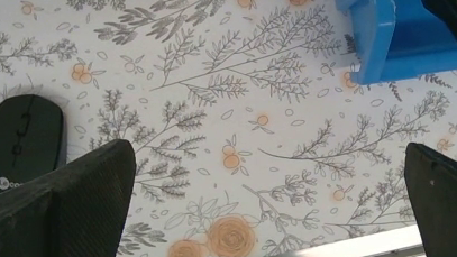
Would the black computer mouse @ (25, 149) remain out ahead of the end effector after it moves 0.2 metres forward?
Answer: No
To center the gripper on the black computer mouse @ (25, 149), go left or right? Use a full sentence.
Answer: In the photo, the black computer mouse @ (25, 149) is found to the left of the gripper.
